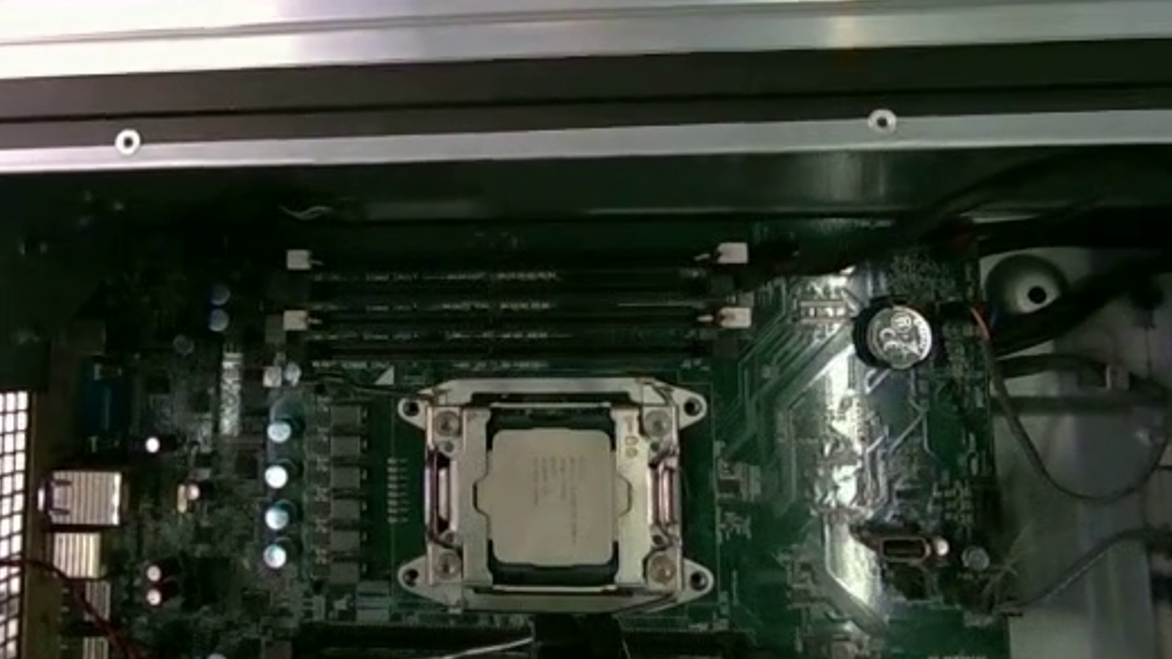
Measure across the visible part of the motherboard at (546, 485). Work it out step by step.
True size ≈ 31.8 cm
Edges: (48, 485), (995, 485)
Size in the image = 995 - 48 = 947 px
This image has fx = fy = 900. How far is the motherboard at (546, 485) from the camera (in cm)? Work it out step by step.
Depth = focal length * true size / size in the image = 900 * 31.8 / 947 = 30.2 cm
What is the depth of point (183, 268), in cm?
31.2
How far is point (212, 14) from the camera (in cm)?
32.7
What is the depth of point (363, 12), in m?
0.324
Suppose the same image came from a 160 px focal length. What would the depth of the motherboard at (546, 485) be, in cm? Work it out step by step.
Depth = focal length * true size / size in the image = 160 * 31.8 / 947 = 5.4 cm
